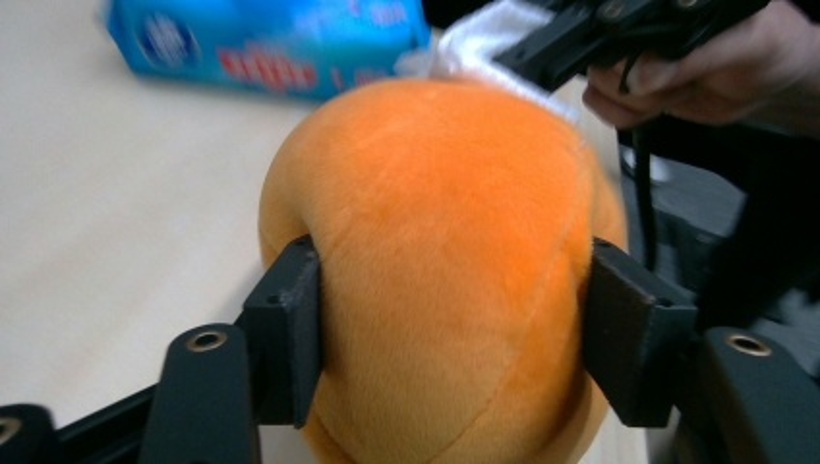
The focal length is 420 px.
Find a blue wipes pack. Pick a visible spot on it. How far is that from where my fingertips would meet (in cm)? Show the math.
Where the fingertips would meet: at (445, 260), depth ≈ 11.4 cm
Blue wipes pack: at (306, 49), depth ≈ 26.5 cm
Ahead = object depth − fingertip depth = 26.5 − 11.4 = 15.1 cm
Right of the fingertips ≈ -7.5 cm
Down from the fingertips ≈ -12.3 cm
Straight-line distance = √(ahead² + right² + down²) = √(15.1² + (-7.5)² + (-12.3)²) = 20.9 cm
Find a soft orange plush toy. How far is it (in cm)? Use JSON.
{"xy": [441, 186], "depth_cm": 8.1}
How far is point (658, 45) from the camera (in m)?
0.141
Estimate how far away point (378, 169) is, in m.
0.083
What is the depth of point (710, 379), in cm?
6.0
